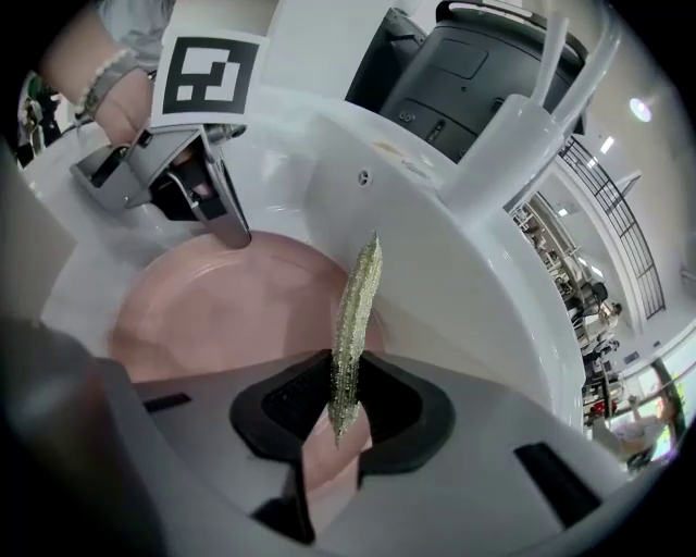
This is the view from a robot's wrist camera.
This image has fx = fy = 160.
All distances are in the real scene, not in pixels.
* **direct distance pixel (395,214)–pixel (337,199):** 3.7 in
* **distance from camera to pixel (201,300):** 5.2 in
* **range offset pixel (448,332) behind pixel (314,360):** 1.3 in
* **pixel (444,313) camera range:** 4.8 in
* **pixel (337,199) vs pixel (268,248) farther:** pixel (337,199)
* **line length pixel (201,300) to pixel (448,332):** 9.2 in
